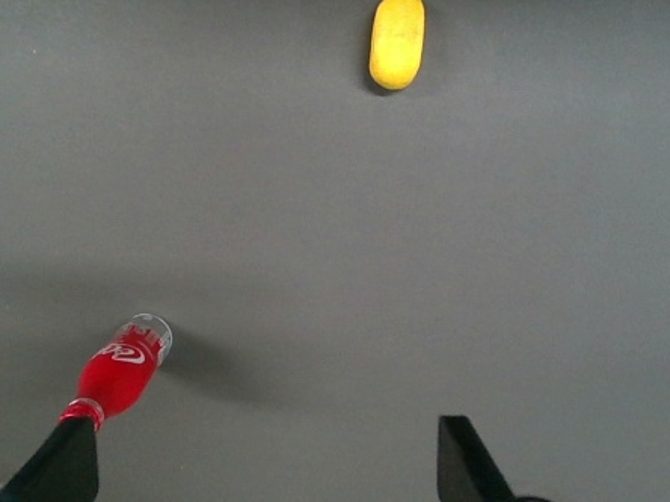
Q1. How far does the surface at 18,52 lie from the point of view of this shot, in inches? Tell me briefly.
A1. Measured from the camera, the surface at 18,52 is 20.7 inches away.

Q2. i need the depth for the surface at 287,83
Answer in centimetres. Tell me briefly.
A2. In camera coordinates, the surface at 287,83 has a depth of 55.0 centimetres.

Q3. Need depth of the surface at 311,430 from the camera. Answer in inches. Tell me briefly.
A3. In this image, the depth of the surface at 311,430 is roughly 24.6 inches.

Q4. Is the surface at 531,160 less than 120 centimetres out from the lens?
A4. yes

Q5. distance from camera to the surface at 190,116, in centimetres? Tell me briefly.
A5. The depth of the surface at 190,116 is 55.0 centimetres.

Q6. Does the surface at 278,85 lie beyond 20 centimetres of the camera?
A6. yes

